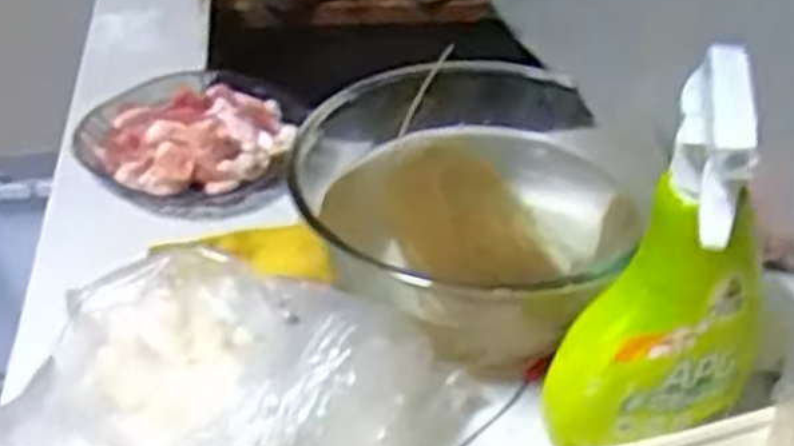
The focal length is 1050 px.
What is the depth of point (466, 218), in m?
0.536
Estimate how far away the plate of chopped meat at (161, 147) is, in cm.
69.7
